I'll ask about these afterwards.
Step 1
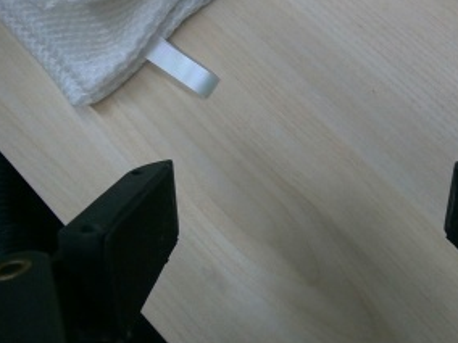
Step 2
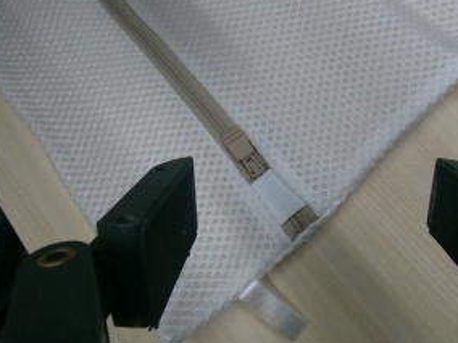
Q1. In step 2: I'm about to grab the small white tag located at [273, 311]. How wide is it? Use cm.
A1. The true width of the small white tag located at [273, 311] is 1.1 cm.

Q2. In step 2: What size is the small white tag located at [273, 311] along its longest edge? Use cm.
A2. The actual length of the small white tag located at [273, 311] is close to 3.0 cm.

